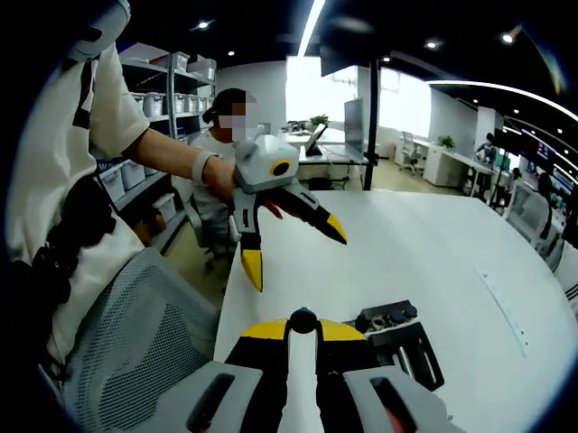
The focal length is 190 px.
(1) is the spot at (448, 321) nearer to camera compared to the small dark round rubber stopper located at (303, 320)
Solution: no
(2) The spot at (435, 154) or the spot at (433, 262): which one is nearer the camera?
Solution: In the comparison between the spot at (435, 154) and the spot at (433, 262), the closer to the camera is the spot at (433, 262).
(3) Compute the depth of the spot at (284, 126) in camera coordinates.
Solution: The distance from the camera to the spot at (284, 126) is 356.6 centimetres.
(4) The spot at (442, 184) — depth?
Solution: The spot at (442, 184) is at a depth of 312.1 centimetres.
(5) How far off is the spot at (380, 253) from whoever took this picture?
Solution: From where the picture was taken, the spot at (380, 253) is about 39.8 centimetres away.
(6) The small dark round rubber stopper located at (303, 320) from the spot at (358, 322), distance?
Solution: The estimated distance from the spot at (358, 322) to the small dark round rubber stopper located at (303, 320) is 16.4 centimetres.
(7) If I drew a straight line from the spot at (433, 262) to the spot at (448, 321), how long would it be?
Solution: The vector from the spot at (433, 262) to the spot at (448, 321) has a length of 16.2 centimetres.
